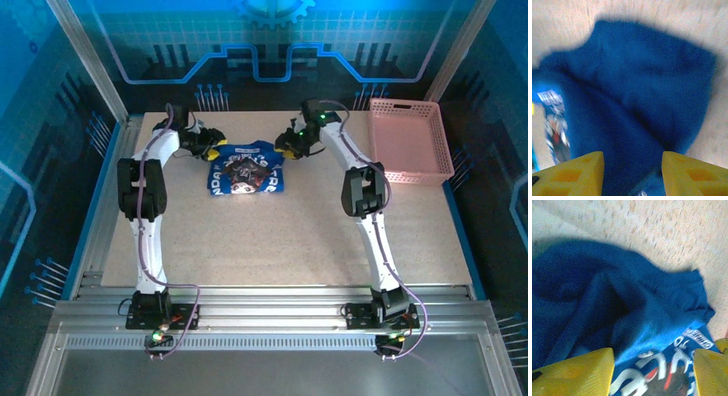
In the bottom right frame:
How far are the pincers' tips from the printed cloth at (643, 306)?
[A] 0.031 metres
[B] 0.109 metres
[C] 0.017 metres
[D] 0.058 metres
A
